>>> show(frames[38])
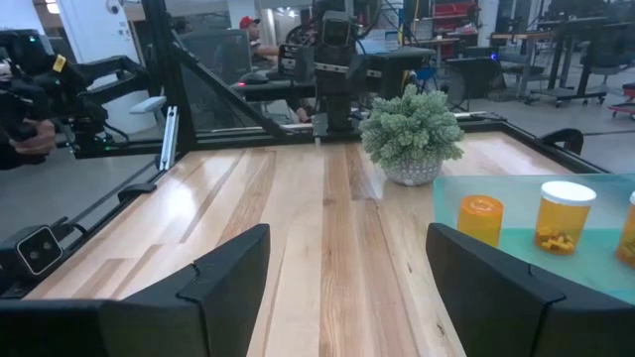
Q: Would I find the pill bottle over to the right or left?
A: Right
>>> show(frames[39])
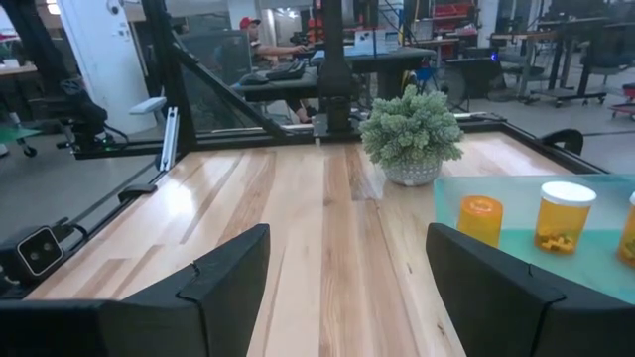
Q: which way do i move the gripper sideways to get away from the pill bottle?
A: Left
